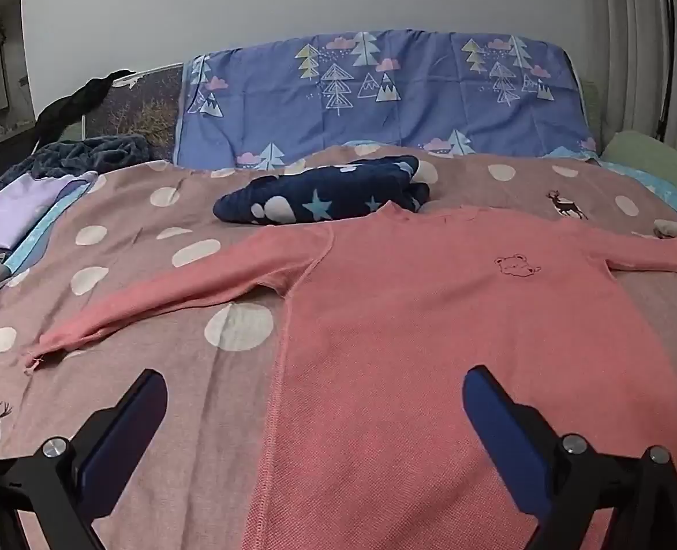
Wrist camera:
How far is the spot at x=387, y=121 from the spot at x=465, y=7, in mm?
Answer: 647 millimetres
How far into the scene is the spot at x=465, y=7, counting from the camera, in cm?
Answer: 101.5 centimetres
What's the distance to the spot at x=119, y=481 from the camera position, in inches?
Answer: 2.7 inches
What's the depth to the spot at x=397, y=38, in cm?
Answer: 99.8 centimetres
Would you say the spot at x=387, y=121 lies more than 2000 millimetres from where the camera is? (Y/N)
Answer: N
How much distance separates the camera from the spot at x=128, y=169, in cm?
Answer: 72.5 centimetres
